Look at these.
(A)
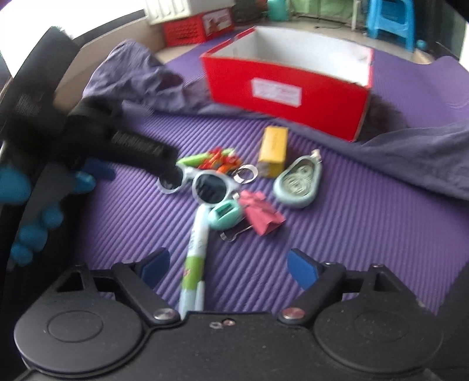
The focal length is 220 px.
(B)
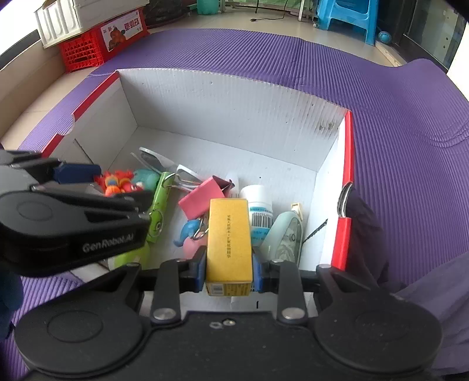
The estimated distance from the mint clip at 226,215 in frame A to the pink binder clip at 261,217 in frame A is 4 cm.
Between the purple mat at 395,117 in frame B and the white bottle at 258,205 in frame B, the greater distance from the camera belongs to the purple mat.
